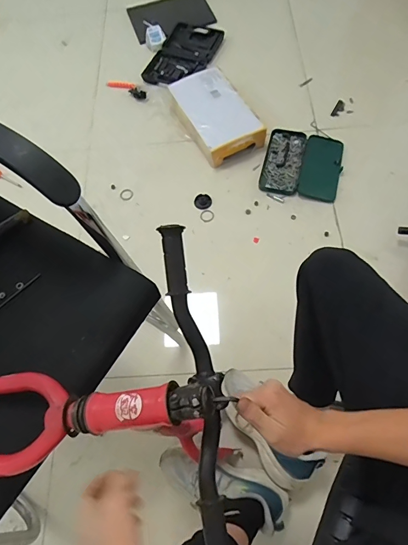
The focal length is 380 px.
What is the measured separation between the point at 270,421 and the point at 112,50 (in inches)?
61.80

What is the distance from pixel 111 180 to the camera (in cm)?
126.0

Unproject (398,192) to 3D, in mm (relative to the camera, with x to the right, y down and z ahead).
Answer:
(632, -259, 1226)

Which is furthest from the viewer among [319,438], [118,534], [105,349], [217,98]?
[217,98]

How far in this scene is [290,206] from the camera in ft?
3.871

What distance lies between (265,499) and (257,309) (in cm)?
45.6

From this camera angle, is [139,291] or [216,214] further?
[216,214]

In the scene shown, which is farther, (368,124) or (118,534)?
(368,124)

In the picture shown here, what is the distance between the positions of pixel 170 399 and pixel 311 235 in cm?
84.9

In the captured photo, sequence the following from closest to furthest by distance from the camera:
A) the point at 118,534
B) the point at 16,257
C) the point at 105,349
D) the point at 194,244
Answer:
the point at 118,534 < the point at 105,349 < the point at 16,257 < the point at 194,244

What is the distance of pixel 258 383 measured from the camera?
925mm

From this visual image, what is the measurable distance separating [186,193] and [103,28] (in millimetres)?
918

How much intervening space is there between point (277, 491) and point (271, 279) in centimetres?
52.8

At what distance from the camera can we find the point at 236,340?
0.989 m

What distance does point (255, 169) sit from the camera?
1.237m

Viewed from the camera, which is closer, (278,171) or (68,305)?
(68,305)

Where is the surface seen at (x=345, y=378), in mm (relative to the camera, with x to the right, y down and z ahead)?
(204, 153, 547)

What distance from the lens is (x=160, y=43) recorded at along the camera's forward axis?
57.94 inches

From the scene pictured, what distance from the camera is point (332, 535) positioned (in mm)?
508

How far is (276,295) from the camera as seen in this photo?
106.6 cm

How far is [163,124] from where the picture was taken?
1336 millimetres

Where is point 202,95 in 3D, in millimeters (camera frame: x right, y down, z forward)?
(-5, -589, 1263)

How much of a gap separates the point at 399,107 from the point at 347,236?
0.526 m
